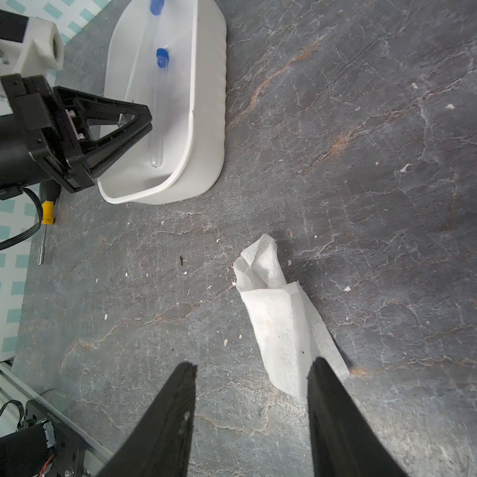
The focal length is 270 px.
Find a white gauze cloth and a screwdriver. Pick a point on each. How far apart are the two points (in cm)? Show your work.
White gauze cloth: pixel (292, 335), depth ≈ 19.3 cm
Screwdriver: pixel (53, 194), depth ≈ 53.7 cm
Gap across the image ≈ 44.5 cm
Depth gap = 53.7 − 19.3 = 34.4 cm
Total distance = √(gap across the image² + depth gap²) = √(44.5² + 34.4²) = 56.2 cm
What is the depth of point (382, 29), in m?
0.223
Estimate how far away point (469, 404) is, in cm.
16.2
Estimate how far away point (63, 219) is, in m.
0.521
